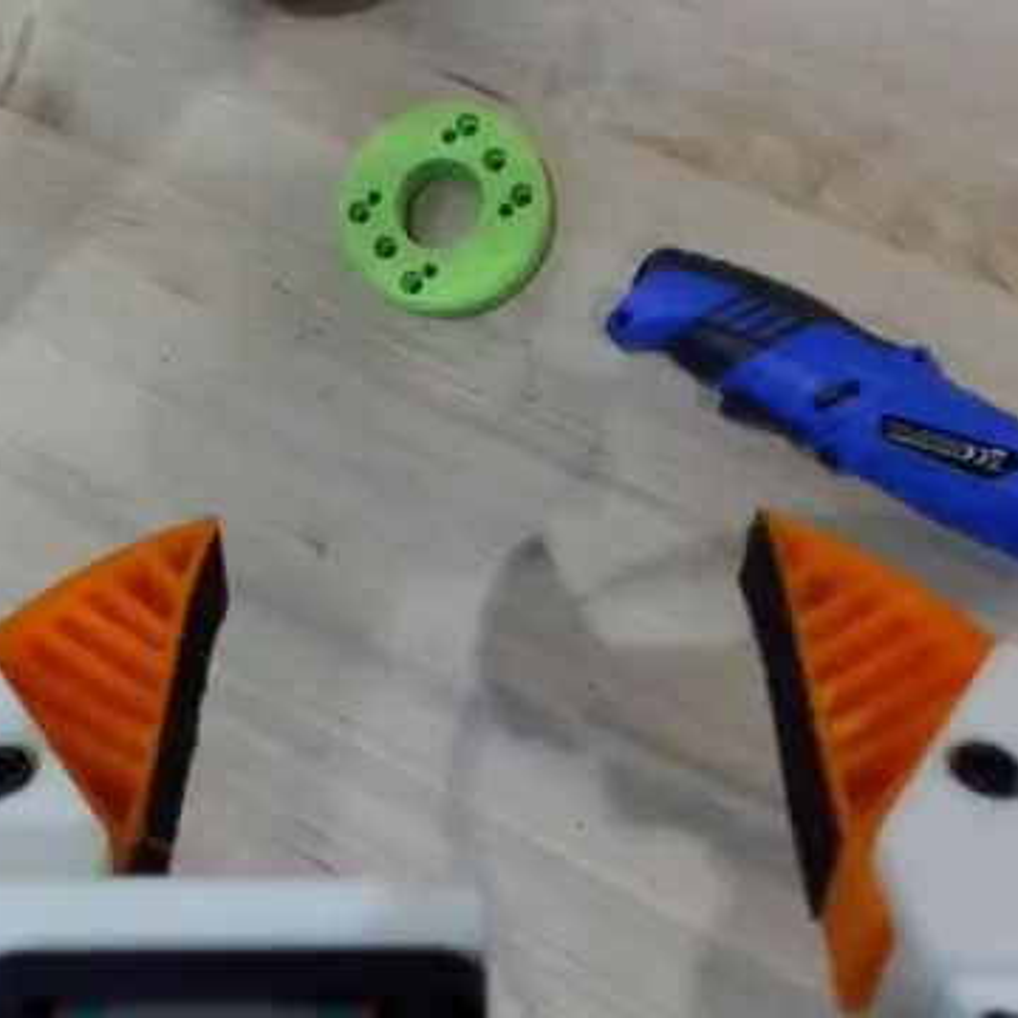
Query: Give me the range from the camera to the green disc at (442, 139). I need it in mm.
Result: 429mm.
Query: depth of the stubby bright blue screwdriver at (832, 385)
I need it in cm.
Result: 37.5cm.
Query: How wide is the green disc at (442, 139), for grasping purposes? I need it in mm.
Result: 87mm.
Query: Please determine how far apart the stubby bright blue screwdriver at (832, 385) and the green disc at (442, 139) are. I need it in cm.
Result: 18.7cm.
